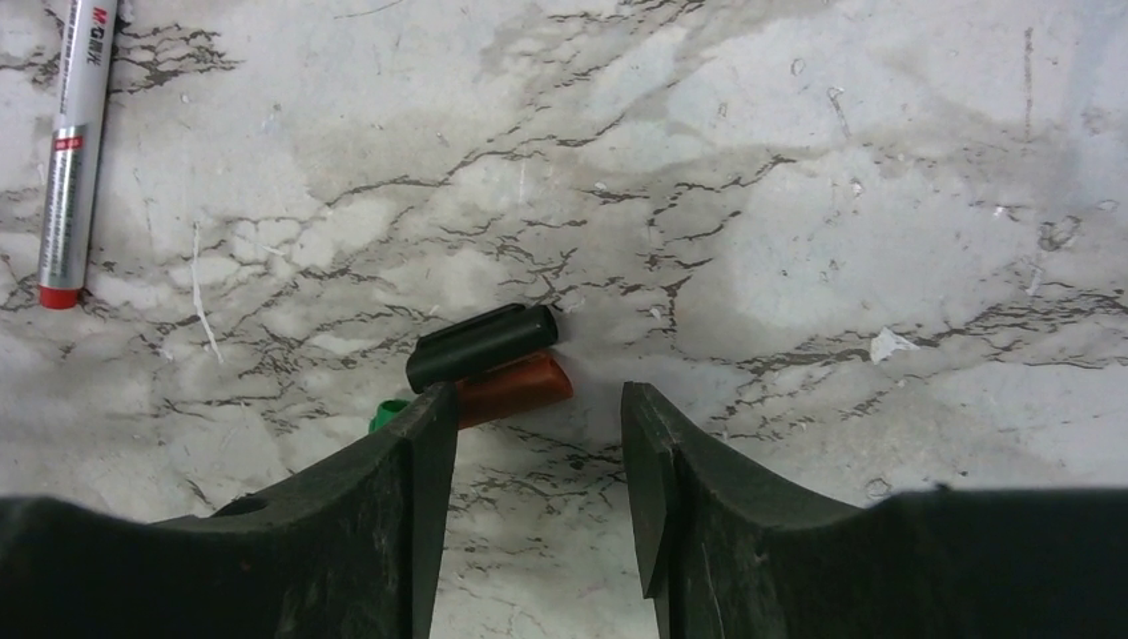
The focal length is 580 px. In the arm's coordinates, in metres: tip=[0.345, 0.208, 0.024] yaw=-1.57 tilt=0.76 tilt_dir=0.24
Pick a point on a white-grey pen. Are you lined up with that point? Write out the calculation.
White-grey pen: pixel (88, 39)
Spot straight below the gripper: (542, 393)
Gap right in the picture: about -0.126 m
Gap up in the picture: about 0.096 m
Picture right, in the arm's axes = (cos(yaw), sin(yaw)) = (cos(-1.57), sin(-1.57)) = (0.001, -1.000)
Picture up, in the arm's axes = (-sin(yaw), cos(yaw)) = (1.000, 0.001)
Move = gap right * picture right + gap up * picture up = -0.126 * (0.001, -1.000) + 0.096 * (1.000, 0.001) = (0.096, 0.126) m
Target = tip + move = (0.345, 0.208) + (0.096, 0.126) = (0.441, 0.334) m
Distance to move = sqrt(0.096^2 + 0.126^2) = 0.158 m
Lined up (within 0.02 m)? 0.158 >= 0.02, so no
